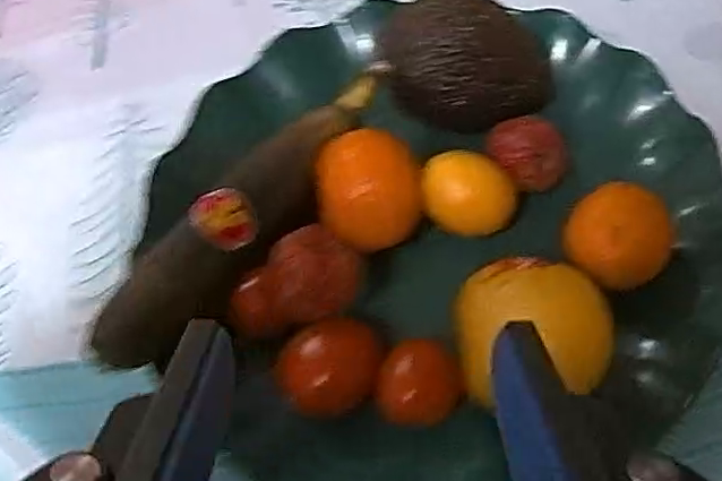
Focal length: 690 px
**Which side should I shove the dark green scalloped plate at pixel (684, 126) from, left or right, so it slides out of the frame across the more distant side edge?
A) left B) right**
B

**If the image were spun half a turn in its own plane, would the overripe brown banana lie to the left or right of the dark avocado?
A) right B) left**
A

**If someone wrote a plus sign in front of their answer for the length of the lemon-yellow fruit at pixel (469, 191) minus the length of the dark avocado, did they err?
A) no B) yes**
B

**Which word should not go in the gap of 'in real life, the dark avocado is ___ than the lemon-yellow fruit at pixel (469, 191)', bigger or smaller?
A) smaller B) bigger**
A

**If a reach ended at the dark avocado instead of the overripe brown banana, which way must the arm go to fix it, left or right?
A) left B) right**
A

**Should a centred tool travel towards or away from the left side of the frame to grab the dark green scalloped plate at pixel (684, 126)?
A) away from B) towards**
A

